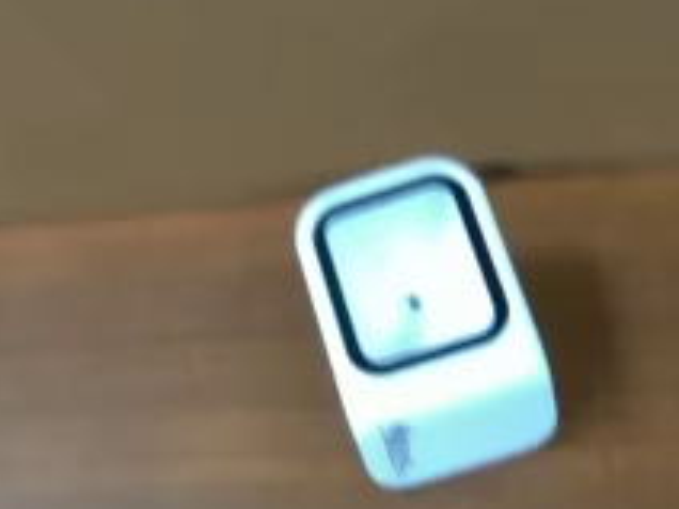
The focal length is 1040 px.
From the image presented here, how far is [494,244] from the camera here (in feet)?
1.49

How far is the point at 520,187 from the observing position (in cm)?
56.9

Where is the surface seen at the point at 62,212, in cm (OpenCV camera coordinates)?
(-17.0, -2.5, 63.4)

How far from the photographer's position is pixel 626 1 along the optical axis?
0.48m

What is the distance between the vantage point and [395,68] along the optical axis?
526 millimetres

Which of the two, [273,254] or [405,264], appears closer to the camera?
[405,264]

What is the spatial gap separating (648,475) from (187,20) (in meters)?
0.30

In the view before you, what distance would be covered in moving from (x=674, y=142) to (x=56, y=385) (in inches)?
13.98

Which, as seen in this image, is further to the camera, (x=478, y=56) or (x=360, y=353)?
(x=478, y=56)

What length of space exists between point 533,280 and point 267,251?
0.15 metres

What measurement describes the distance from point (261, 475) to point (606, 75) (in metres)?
0.26

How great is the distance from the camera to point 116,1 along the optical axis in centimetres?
50.0

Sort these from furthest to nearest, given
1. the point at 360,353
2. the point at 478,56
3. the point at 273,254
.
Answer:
1. the point at 273,254
2. the point at 478,56
3. the point at 360,353

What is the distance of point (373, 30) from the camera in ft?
1.66

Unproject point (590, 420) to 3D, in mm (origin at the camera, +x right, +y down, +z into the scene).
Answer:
(115, 77, 476)

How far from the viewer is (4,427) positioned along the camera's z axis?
546 mm

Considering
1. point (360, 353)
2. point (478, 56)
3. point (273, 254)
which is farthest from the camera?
point (273, 254)

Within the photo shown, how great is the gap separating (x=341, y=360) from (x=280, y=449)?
0.08 metres

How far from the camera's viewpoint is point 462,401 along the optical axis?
0.44 m

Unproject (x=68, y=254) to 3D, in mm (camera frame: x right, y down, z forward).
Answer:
(-160, 0, 613)

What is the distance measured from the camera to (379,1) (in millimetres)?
492

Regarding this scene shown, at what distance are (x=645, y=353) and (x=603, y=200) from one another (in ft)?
0.32

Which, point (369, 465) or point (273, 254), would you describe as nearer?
point (369, 465)
